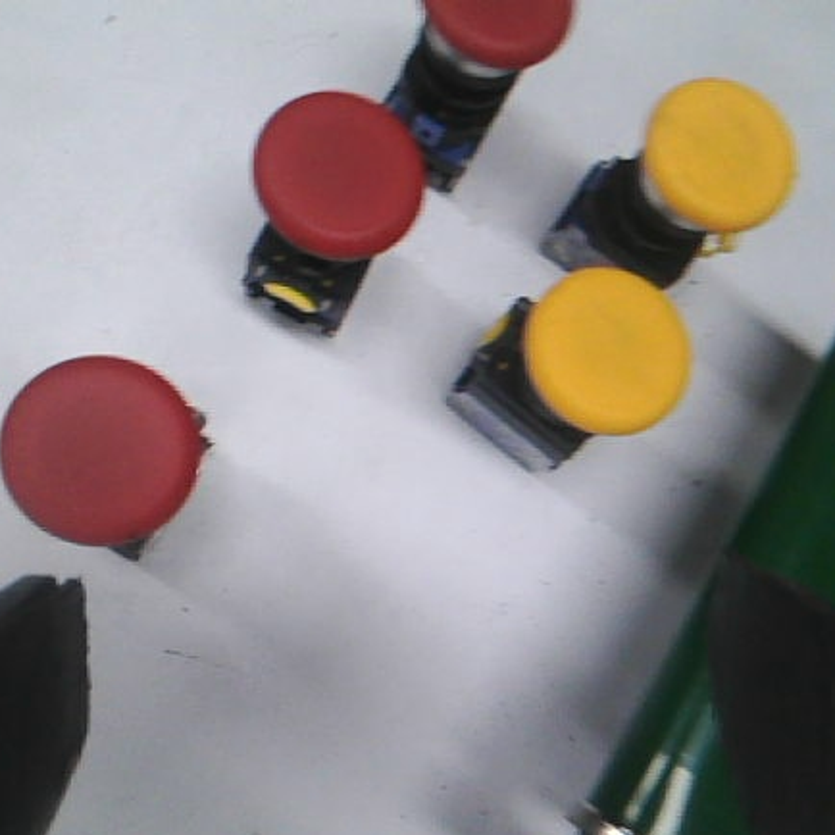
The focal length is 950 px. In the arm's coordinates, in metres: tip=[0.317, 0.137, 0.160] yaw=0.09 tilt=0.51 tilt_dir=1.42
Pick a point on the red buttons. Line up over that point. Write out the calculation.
Red buttons: at (339, 174)
Where the gripper would land: (311, 609)
Error right in the picture ≈ -0.003 m
Error up in the picture ≈ 0.098 m
Picture right, in the arm's axes = (cos(yaw), sin(yaw)) = (cos(0.09), sin(0.09)) = (0.996, 0.090)
Picture up, in the arm's axes = (-sin(yaw), cos(yaw)) = (-0.090, 0.996)
Move = error right * picture right + error up * picture up = -0.003 * (0.996, 0.090) + 0.098 * (-0.090, 0.996) = (-0.012, 0.097) m
Goal = tip + move = (0.317, 0.137) + (-0.012, 0.097) = (0.305, 0.234) m
Distance to move = sqrt((-0.012)^2 + 0.097^2) = 0.098 m
Lined up to begin with (within 0.02 m)? 0.098 >= 0.02, so no
